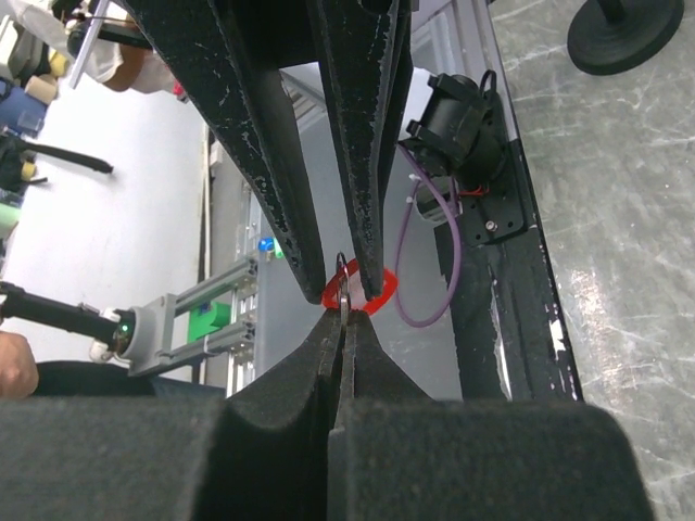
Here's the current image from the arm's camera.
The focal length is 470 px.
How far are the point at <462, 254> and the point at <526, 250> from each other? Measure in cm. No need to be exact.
8 centimetres
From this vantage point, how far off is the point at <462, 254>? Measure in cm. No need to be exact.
55 centimetres
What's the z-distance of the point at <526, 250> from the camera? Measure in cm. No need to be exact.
50 centimetres
